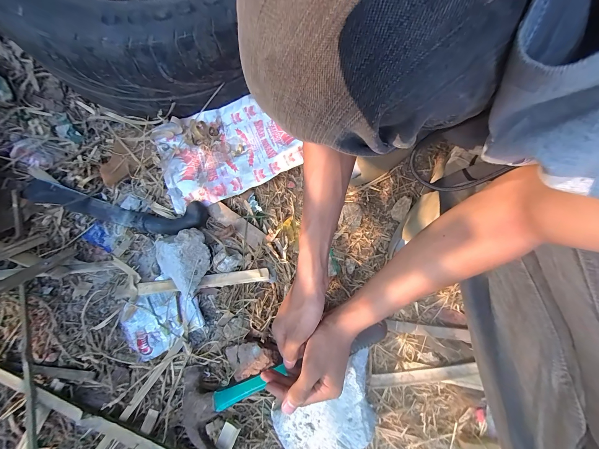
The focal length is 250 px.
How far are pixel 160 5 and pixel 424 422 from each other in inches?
29.34

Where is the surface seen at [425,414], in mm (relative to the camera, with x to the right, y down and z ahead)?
(199, 299, 398)

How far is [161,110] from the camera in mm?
492

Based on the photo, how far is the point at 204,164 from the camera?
50.6 centimetres

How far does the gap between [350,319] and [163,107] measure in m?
0.503

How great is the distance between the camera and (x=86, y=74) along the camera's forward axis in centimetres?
41.0

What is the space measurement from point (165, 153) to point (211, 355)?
39.0 cm

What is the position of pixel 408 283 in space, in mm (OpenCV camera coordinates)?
(129, 70, 299)

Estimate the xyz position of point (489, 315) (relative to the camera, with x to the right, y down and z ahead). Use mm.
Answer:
(206, 99, 274)

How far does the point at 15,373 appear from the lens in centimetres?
40.2

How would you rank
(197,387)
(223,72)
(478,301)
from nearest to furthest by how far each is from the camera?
(478,301) < (197,387) < (223,72)

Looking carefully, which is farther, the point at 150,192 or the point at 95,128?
the point at 95,128

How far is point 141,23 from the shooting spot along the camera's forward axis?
0.368m

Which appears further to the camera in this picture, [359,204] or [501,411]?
[359,204]

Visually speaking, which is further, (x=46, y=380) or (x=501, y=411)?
(x=46, y=380)

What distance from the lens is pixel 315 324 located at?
320mm

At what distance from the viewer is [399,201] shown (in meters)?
0.478

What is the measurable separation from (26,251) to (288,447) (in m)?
0.522

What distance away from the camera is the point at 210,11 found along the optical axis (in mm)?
386

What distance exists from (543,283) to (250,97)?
0.565 meters

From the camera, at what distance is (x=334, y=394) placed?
12.15 inches

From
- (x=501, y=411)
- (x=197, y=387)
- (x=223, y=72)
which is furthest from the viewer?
(x=223, y=72)

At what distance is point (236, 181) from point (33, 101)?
0.474 meters
